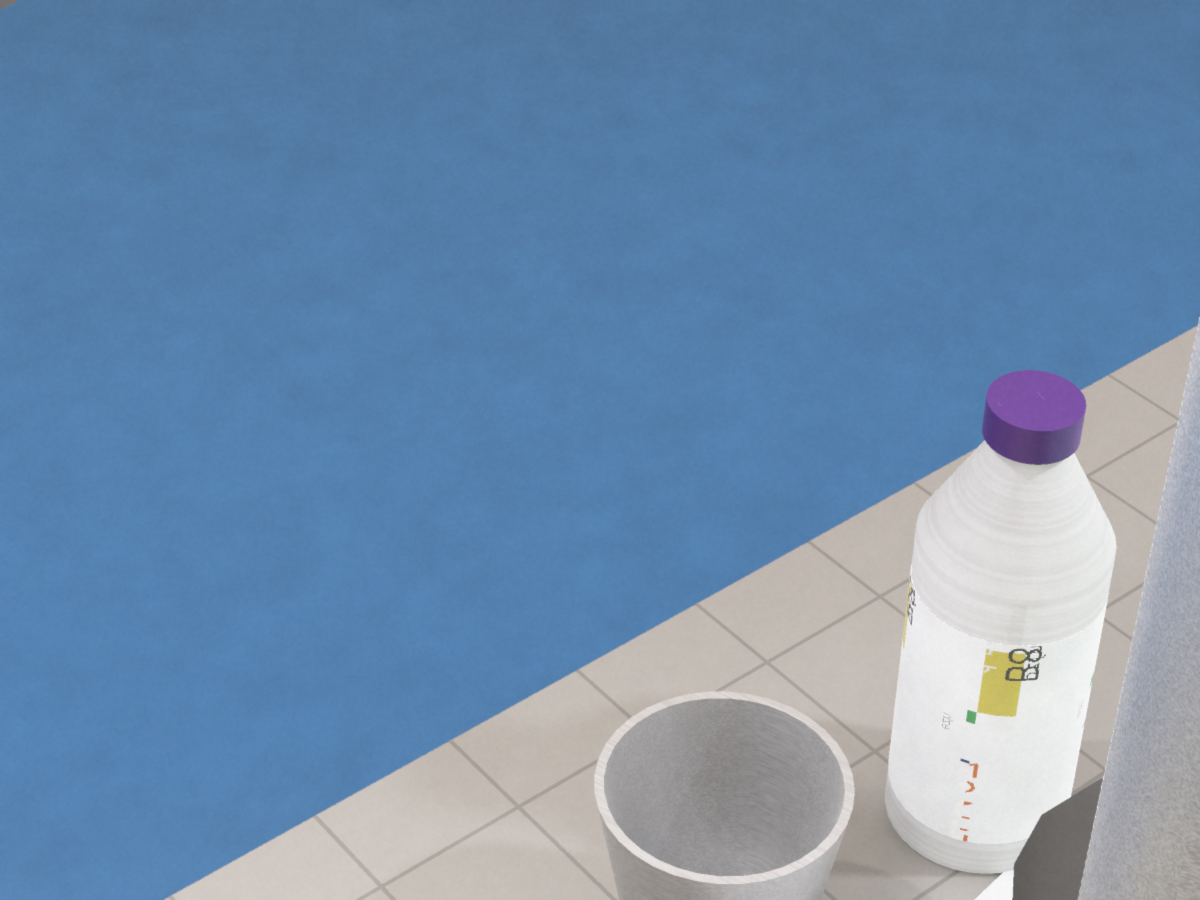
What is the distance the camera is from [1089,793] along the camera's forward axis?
1.916ft

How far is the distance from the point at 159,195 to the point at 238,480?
43.1 cm

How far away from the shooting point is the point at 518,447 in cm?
198.4

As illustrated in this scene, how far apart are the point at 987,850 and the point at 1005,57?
5.793ft

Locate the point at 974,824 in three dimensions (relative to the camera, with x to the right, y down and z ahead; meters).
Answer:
(0.125, 0.125, 0.808)

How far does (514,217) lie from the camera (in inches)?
88.34

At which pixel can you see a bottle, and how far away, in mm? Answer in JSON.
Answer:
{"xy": [1000, 633], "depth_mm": 753}

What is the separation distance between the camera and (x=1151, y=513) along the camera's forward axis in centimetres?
97.0

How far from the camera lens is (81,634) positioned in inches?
71.28

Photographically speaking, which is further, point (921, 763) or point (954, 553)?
point (921, 763)

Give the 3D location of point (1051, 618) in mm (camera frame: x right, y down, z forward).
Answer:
(139, 52, 749)

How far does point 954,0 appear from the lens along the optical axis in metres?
2.565

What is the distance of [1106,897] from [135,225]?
1820mm

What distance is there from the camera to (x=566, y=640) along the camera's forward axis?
1808 mm

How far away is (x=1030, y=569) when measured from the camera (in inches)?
29.18

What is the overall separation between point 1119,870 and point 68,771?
1296 mm

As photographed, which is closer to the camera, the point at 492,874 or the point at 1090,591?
the point at 1090,591
